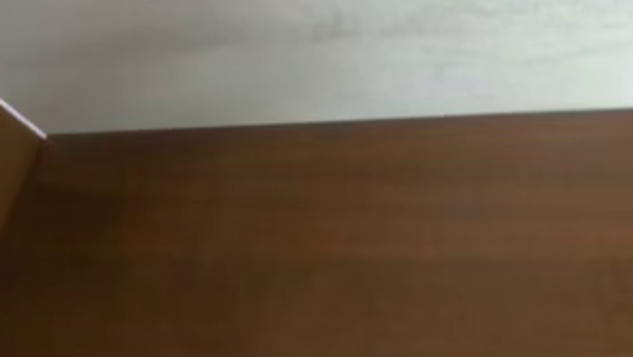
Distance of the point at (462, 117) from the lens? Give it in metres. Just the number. 0.662
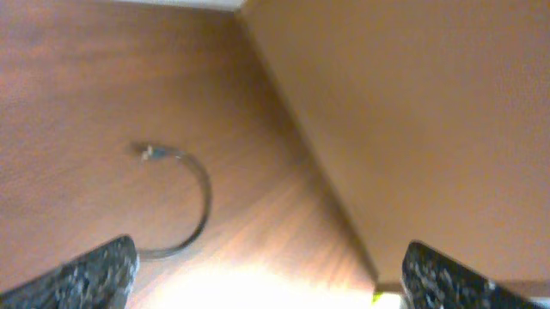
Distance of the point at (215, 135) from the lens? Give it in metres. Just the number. 0.514
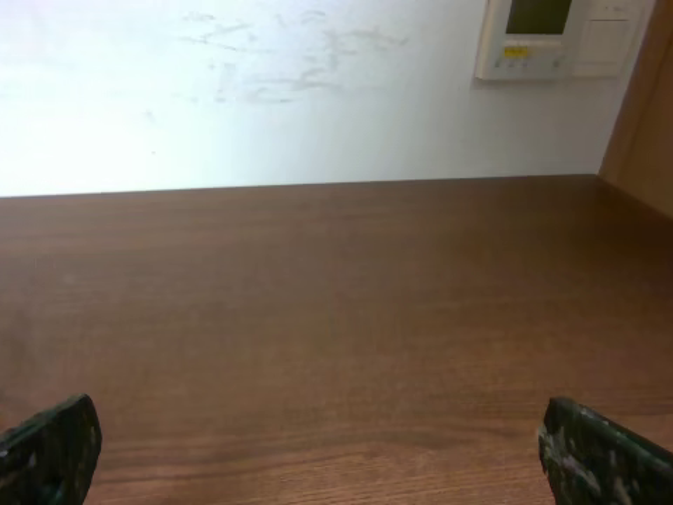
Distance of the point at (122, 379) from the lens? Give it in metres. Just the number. 0.322
